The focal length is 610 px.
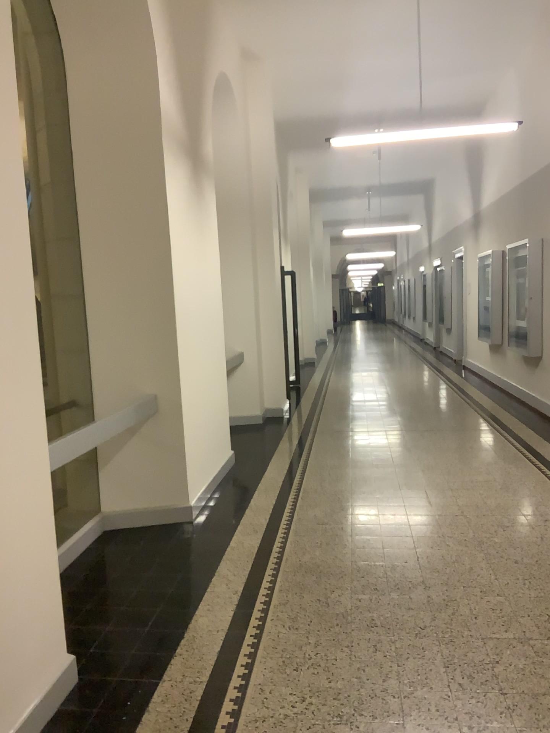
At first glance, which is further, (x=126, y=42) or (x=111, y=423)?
(x=126, y=42)

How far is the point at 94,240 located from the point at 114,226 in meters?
0.17

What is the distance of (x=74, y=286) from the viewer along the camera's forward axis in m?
4.34

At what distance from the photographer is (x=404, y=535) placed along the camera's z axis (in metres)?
4.01

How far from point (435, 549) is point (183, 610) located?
1.58m

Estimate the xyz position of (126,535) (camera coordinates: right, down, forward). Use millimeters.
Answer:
(-1011, 1212, 4188)

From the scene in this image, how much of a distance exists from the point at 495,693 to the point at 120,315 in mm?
3197

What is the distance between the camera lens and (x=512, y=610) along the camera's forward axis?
3025 millimetres

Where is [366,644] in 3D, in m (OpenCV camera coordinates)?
(0.42, 1.30, 2.78)

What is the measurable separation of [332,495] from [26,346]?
10.0 ft

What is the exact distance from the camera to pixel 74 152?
422 centimetres

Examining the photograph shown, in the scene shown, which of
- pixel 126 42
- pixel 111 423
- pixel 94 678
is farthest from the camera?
pixel 126 42

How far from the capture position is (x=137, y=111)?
4.23 m

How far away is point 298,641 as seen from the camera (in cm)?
283

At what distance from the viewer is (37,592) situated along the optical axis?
2379 mm

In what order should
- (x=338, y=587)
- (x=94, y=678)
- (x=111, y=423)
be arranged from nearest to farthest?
1. (x=94, y=678)
2. (x=338, y=587)
3. (x=111, y=423)

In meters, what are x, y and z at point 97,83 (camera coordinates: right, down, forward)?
(-1.20, -1.88, 4.17)

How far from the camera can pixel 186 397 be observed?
470 cm

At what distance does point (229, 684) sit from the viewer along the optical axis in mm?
2535

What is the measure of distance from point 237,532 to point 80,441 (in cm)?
136

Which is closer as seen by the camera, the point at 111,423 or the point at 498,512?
the point at 111,423

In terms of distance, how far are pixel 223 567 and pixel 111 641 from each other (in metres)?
0.91
